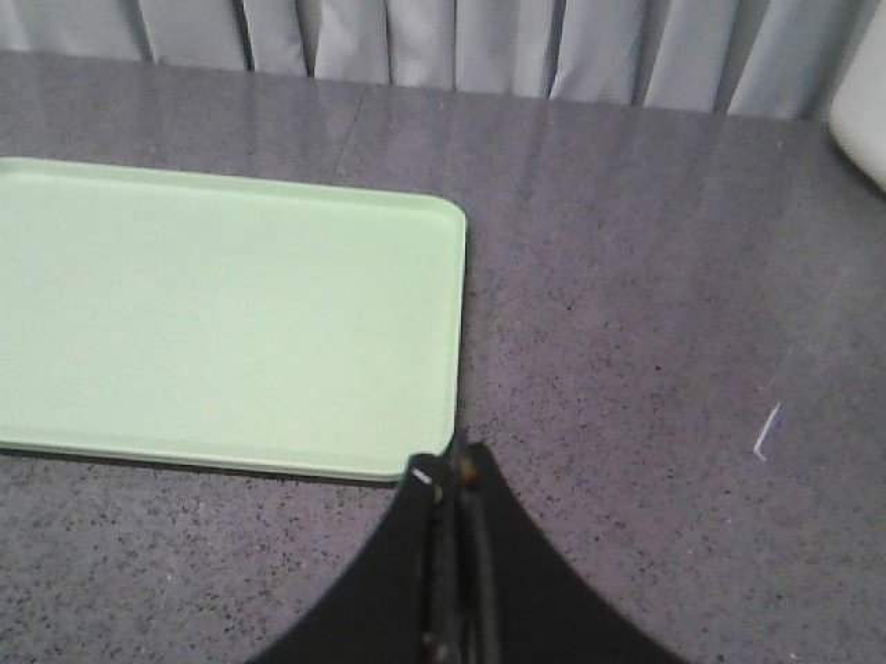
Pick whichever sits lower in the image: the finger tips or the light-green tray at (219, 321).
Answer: the finger tips
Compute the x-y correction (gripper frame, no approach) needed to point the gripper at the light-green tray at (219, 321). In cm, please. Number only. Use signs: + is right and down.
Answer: [-13.8, 7.8]
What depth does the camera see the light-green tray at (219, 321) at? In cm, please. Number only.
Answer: 41.4
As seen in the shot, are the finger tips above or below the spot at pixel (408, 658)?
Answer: above
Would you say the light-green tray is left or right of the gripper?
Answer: left
